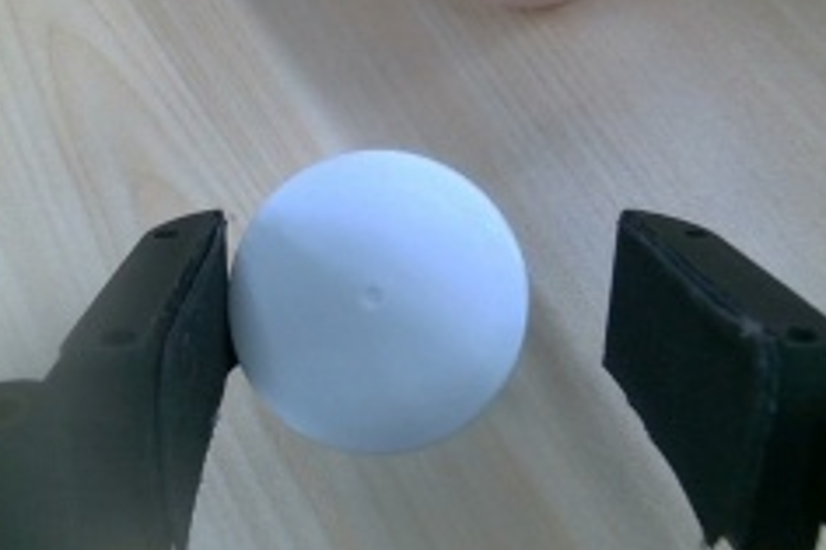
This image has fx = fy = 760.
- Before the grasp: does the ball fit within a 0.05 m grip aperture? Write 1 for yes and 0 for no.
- 1
